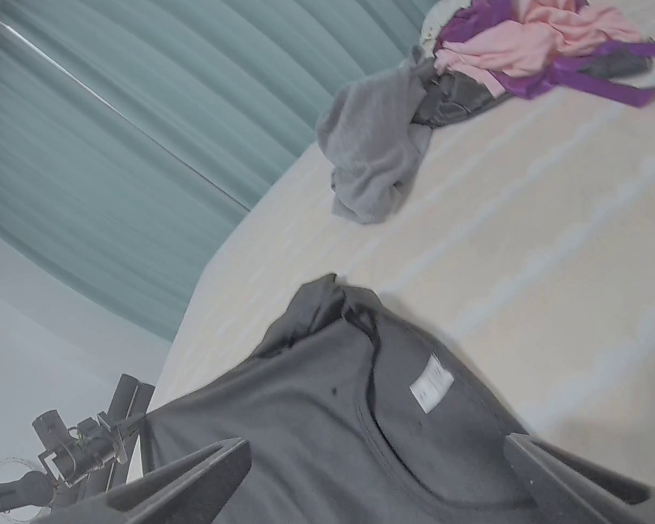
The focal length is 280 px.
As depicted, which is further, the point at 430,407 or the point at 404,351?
the point at 404,351

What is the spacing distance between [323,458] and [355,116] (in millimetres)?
371

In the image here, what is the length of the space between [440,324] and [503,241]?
78 mm

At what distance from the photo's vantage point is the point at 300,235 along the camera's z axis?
1.742 ft

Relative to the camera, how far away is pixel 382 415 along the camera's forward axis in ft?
0.56

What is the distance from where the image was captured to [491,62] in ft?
0.92

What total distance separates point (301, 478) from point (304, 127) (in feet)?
5.12

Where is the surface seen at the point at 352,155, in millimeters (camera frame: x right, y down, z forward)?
(27, -125, 323)

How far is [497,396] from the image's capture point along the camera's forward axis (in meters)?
0.12

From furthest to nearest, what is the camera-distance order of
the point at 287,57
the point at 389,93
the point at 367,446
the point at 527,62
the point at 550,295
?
the point at 287,57 → the point at 389,93 → the point at 527,62 → the point at 367,446 → the point at 550,295

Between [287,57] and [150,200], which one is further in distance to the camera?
[150,200]

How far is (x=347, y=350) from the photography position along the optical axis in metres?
0.24

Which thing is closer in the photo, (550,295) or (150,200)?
(550,295)

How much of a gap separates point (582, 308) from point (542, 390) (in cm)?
5.1

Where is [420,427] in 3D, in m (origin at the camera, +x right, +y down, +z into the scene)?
(0.055, 0.100, 0.146)

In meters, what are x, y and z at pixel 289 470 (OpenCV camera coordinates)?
(-0.039, 0.175, 0.202)

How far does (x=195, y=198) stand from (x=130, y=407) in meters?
1.68

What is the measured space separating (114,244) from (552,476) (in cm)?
240.9

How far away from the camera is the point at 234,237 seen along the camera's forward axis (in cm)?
127.3

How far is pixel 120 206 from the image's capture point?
1670 mm

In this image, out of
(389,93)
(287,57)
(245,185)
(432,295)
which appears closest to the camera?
(432,295)

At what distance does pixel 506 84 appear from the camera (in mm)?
280

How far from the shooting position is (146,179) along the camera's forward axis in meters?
1.59
